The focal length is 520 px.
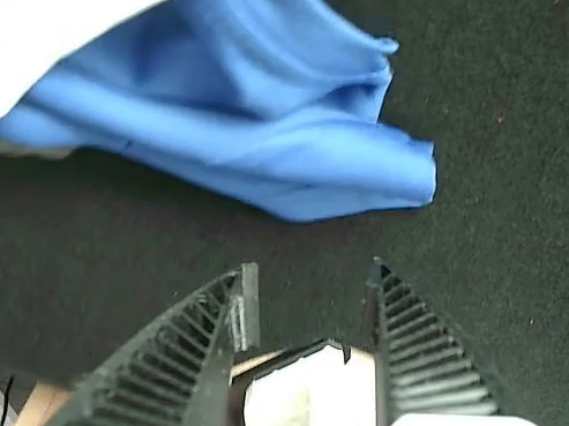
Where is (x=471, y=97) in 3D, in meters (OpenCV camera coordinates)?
(0.085, -0.053, 0.238)

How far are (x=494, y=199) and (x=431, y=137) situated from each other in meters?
0.047

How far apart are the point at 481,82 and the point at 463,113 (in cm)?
1.6

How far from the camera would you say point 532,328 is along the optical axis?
0.945 feet

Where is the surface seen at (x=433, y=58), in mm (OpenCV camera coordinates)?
(66, -68, 230)

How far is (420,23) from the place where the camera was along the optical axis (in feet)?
0.737

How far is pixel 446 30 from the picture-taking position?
22.6 cm

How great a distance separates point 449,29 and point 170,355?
0.189m

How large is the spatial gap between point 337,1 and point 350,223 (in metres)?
0.102

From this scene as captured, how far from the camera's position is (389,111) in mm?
240

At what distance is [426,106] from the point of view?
0.238m

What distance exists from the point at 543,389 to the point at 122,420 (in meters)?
0.292

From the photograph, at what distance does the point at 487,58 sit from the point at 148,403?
0.209 metres

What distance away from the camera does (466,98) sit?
238 mm

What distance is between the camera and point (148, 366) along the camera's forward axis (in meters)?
0.096

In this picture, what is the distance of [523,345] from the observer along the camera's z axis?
29.2cm

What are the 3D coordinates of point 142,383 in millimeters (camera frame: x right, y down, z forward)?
(-24, 30, 92)

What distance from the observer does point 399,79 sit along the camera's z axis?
9.18 inches
